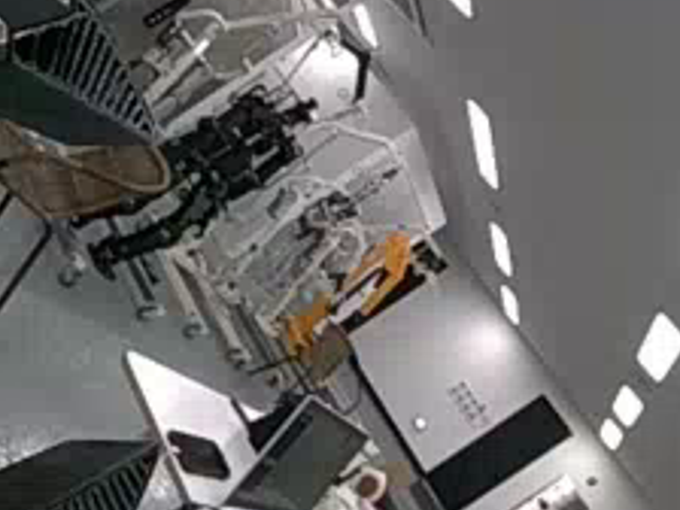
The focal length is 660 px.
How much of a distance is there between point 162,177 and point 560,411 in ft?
23.182

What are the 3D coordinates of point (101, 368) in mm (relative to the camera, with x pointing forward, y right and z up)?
(2814, -995, -480)

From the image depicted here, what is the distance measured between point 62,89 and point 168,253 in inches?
180.99

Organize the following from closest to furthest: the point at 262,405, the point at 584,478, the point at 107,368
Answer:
the point at 107,368 → the point at 262,405 → the point at 584,478

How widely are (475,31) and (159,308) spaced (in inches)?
111.68

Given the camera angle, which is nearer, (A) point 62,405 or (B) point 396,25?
(A) point 62,405

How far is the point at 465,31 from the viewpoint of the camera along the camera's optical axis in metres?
4.775

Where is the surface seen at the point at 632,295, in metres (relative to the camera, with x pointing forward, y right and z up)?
(4.825, 2.214, -0.307)

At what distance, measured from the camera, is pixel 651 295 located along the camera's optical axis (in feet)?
14.820

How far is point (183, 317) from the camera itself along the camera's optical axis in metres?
4.114

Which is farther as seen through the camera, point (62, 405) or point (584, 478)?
point (584, 478)

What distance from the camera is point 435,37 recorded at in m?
5.416

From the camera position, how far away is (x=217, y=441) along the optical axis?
1.273 m

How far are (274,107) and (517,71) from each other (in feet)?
6.083

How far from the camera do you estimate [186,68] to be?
11.888 feet

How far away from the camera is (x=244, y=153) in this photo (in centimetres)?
328.2

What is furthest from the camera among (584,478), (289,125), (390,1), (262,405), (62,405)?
(584,478)

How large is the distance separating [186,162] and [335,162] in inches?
114.71

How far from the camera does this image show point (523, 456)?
7.937 meters

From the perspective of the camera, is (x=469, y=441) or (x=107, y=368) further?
(x=469, y=441)

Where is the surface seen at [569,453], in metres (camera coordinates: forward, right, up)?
(7.915, 2.857, -2.476)

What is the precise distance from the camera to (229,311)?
5.198 metres

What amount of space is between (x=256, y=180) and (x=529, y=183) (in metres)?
2.807
